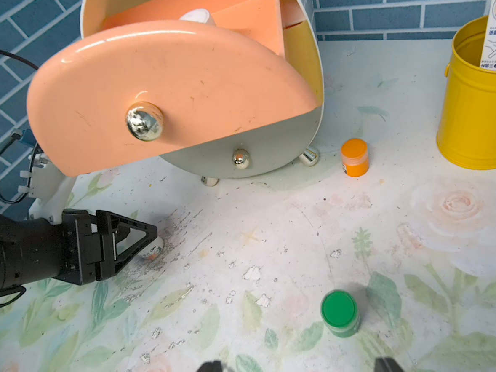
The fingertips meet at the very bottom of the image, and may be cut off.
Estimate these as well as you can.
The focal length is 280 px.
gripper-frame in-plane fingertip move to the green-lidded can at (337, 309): Right: 4.2 cm, down: 10.2 cm.
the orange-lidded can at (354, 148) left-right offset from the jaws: Right: 7.8 cm.
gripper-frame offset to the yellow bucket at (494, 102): Right: 18.8 cm, up: 5.3 cm, forward: 21.7 cm.
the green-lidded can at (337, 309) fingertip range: 17.0 cm.
